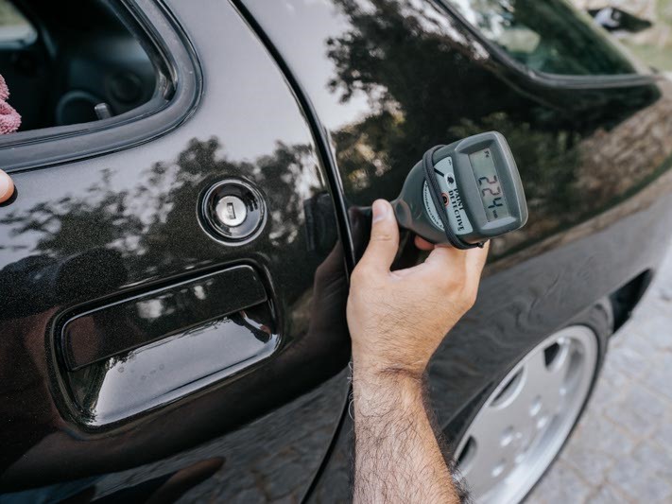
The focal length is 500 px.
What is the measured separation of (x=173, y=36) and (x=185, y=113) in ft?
0.54

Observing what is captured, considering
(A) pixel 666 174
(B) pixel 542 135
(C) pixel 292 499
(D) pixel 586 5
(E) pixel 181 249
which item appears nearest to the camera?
(E) pixel 181 249

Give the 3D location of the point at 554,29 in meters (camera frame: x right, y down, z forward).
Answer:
(0.73, -0.75, 1.67)

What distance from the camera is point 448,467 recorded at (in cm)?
103

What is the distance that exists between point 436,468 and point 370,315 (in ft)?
1.09

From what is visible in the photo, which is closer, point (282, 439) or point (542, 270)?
point (282, 439)

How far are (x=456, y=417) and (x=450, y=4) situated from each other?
43.7 inches

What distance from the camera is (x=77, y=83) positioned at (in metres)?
1.97

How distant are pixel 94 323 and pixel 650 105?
1.77 m

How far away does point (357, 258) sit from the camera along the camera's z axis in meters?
1.04

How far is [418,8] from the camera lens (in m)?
1.18

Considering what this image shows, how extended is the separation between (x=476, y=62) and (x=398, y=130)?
1.06 ft

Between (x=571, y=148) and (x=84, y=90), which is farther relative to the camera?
(x=84, y=90)

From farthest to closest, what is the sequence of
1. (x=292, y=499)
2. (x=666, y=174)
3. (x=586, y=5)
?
(x=586, y=5) → (x=666, y=174) → (x=292, y=499)

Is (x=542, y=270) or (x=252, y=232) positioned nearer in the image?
(x=252, y=232)

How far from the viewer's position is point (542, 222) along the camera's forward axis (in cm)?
134

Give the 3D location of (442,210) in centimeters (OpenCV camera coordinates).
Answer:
(20, -8, 92)

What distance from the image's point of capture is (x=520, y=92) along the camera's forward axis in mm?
1298

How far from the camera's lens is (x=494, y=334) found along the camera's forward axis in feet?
4.44

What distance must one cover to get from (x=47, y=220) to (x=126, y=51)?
4.10ft

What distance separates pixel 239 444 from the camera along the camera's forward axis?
0.96 meters

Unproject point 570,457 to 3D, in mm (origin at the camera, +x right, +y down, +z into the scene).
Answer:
(1017, 890, 2150)

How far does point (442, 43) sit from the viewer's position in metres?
1.19
